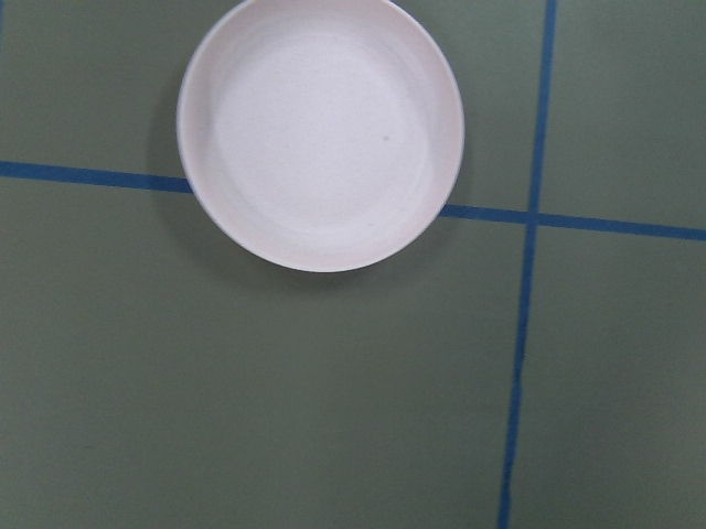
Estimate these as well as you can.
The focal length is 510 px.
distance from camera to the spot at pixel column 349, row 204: 37 centimeters
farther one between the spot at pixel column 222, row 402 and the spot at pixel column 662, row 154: the spot at pixel column 662, row 154
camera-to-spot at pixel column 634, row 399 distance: 45 centimeters
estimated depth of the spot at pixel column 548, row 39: 41 centimeters
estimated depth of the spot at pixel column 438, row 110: 37 centimeters
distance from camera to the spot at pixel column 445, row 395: 41 centimeters
